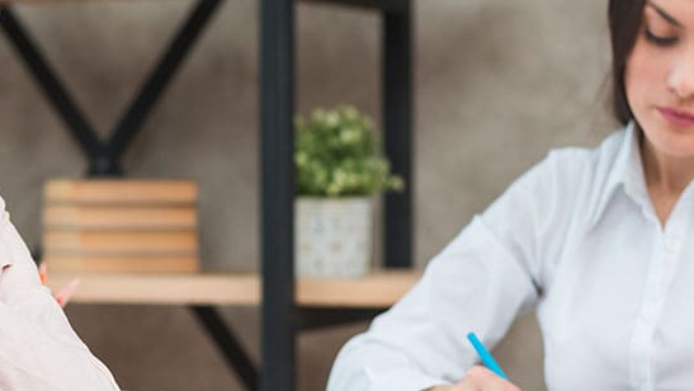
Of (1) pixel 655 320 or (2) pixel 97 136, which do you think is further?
(2) pixel 97 136

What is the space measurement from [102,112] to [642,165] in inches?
56.9

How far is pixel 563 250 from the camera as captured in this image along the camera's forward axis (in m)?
1.79

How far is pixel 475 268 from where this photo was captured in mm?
1804

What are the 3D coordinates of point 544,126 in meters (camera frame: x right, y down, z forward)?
(0.33, -0.11, 2.70)

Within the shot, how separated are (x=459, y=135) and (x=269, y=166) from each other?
1.67 feet

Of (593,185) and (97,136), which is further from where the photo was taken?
(97,136)

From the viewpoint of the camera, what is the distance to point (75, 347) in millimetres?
1137

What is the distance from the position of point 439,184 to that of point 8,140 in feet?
2.80

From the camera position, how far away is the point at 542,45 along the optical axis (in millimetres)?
2693

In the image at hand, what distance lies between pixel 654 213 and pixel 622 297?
97 millimetres

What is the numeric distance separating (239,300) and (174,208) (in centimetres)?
24

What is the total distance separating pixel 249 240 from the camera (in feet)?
9.49

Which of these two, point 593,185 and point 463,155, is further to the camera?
point 463,155

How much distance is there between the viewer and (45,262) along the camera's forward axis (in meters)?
2.63

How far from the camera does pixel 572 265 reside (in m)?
1.77

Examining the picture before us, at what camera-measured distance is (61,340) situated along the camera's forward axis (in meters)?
1.13

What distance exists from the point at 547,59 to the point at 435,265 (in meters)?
0.94

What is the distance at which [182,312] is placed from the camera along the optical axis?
2953mm

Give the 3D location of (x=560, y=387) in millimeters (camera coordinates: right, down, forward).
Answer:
(231, 209, 1754)

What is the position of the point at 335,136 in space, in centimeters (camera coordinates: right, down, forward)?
(-2, -9, 248)
